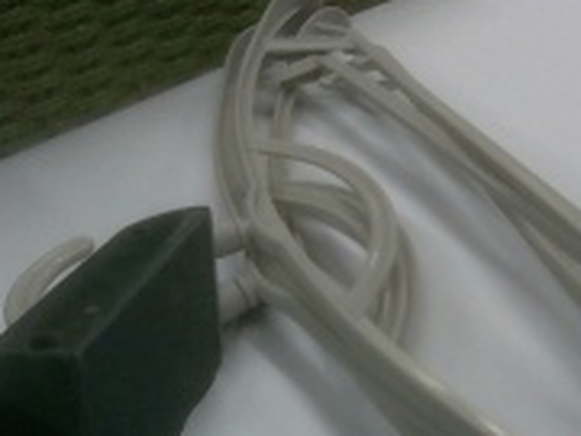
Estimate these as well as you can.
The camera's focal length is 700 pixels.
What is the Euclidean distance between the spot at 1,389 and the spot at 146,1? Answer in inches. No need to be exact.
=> 14
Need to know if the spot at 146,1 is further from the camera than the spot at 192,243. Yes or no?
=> yes
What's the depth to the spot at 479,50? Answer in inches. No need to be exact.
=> 17
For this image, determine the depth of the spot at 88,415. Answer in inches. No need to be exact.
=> 3
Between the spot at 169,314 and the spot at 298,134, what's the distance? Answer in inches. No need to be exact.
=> 12
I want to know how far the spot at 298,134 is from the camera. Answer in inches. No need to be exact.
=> 15
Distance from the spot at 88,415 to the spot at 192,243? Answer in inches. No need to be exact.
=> 1
